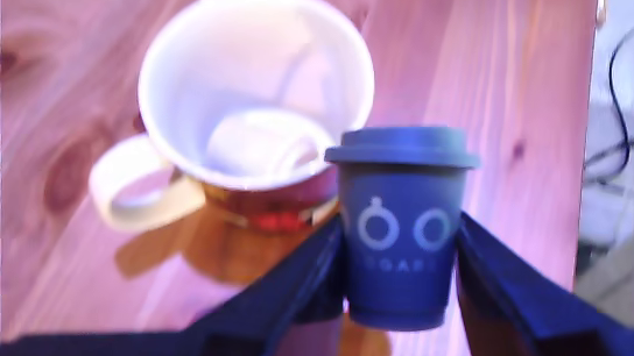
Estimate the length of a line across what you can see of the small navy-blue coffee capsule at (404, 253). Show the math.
Actual size ≈ 4.1 cm
Edges: (401, 127), (406, 331)
Size in pixels = sqrt((406 - 401)^2 + (331 - 127)^2) = 204 px
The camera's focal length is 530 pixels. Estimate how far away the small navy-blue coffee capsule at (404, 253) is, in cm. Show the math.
Distance = focal length * actual size / size in pixels = 530 * 4.1 / 204 = 10.7 cm
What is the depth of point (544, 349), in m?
0.072
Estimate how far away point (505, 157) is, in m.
0.274
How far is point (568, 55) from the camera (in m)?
0.310
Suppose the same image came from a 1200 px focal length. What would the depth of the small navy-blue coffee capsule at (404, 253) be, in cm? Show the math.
Distance = focal length * actual size / size in pixels = 1200 * 4.1 / 204 = 24.1 cm
